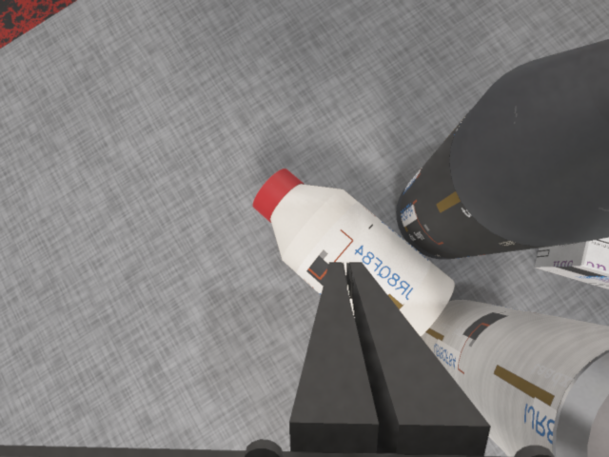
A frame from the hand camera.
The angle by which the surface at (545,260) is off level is 90 deg.
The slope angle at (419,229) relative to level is 90 deg.
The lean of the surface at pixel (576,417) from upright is 45 deg.
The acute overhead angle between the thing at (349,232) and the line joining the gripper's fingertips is 41 deg.
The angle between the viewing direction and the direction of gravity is 9 deg.
